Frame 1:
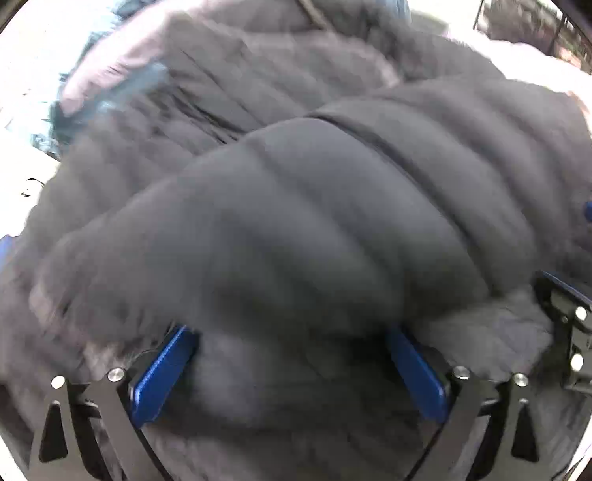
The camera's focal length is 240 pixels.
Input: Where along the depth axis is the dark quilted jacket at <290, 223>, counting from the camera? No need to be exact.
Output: 8 cm
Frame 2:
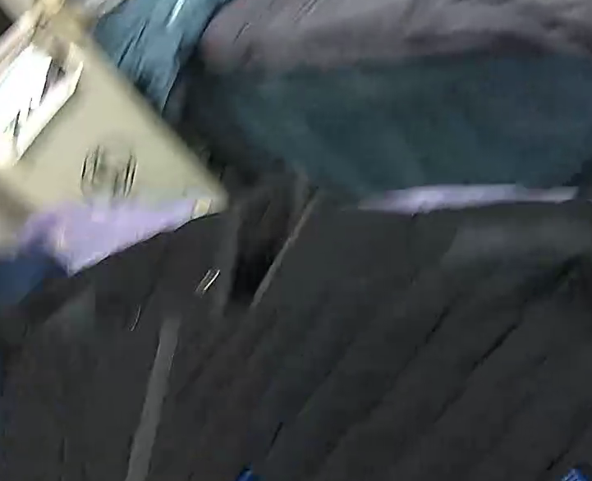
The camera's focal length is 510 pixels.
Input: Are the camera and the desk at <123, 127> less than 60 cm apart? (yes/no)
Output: No
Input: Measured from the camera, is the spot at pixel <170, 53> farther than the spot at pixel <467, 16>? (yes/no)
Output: Yes
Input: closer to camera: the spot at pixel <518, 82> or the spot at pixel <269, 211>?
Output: The spot at pixel <269, 211>
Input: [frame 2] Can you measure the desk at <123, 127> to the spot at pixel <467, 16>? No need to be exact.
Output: 86 cm
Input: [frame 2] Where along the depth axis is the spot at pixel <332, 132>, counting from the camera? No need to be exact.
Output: 112 cm
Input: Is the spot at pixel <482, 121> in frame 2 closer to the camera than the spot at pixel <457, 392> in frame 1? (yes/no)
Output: No
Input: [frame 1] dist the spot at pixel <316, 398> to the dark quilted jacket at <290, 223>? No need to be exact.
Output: 7 cm
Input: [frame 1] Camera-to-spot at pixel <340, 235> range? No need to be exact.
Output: 8 cm
